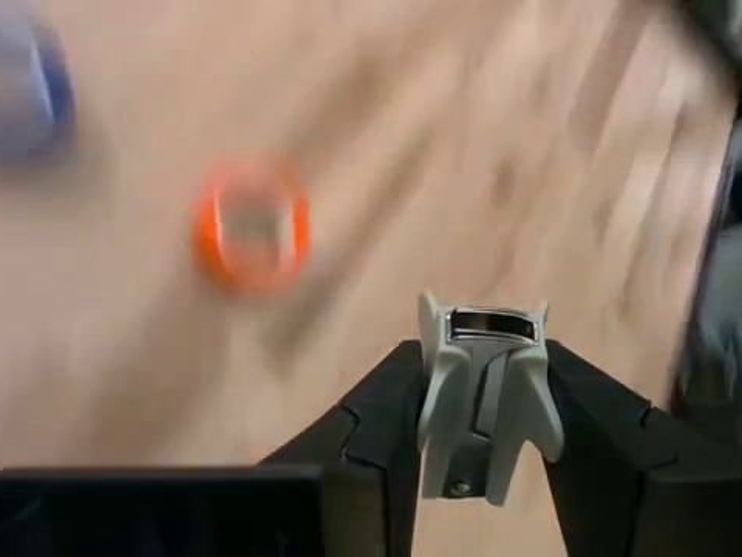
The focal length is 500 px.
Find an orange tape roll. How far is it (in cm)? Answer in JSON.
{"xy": [254, 215], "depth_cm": 29.0}
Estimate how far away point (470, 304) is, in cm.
37.4
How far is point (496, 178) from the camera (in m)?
0.41
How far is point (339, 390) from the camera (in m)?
0.31
